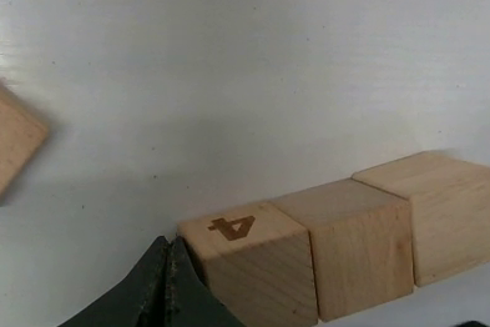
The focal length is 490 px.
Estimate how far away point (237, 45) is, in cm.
14.3
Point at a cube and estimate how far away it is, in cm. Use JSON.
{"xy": [451, 194], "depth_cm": 13.8}
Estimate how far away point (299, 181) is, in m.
0.158
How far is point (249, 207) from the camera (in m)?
0.153
